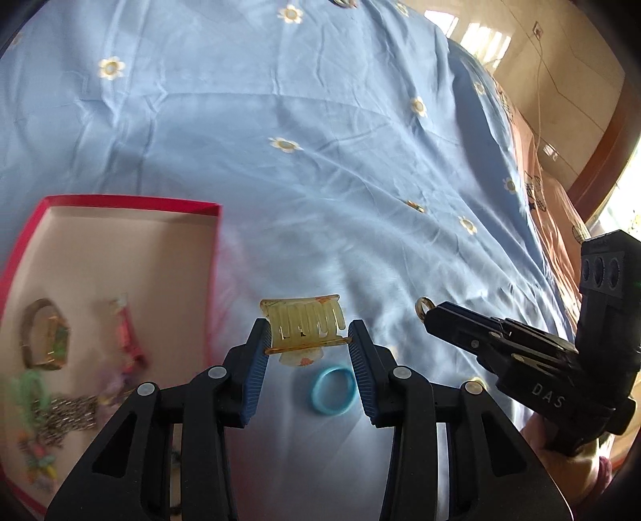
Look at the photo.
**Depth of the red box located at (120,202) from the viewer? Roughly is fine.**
Approx. 0.17m.

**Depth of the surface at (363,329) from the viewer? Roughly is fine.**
Approx. 0.11m.

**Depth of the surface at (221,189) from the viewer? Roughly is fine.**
Approx. 0.24m.

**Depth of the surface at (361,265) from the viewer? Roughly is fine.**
Approx. 0.24m.

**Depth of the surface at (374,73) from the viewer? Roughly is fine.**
Approx. 0.38m.

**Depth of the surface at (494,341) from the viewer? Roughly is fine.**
Approx. 0.11m.

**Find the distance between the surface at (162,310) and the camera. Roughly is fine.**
Approx. 0.16m.

